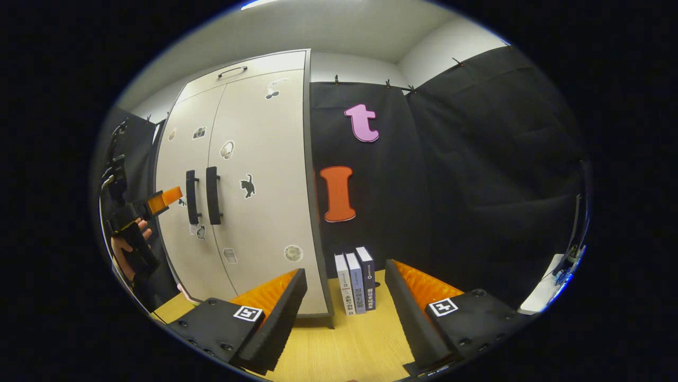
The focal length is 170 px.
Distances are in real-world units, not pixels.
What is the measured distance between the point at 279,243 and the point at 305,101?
38.3cm

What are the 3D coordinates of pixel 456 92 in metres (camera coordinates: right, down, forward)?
(0.689, -0.691, 0.635)

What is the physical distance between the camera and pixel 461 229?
0.74 metres

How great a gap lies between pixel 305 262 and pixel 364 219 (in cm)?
58.9

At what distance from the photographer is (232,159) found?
0.32 meters

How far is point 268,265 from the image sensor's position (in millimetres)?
333

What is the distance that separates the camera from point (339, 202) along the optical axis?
86.5cm

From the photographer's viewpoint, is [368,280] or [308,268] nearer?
[308,268]

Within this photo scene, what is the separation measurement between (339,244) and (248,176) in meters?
0.69

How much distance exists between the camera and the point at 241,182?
1.061 ft

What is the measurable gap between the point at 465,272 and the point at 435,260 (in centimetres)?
24.5

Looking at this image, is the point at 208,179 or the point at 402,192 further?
the point at 402,192

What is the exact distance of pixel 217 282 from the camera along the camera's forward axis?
0.30m

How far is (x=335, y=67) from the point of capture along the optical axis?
43.93 inches

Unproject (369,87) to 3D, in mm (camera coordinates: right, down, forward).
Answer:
(208, -843, 933)

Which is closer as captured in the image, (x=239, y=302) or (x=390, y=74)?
(x=239, y=302)

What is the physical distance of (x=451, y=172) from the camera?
800 millimetres

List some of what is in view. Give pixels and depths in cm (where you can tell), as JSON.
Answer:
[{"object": "white shelf", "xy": [541, 297]}, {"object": "cabinet", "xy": [254, 174], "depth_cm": 32.9}, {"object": "wooden table", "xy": [349, 339]}]
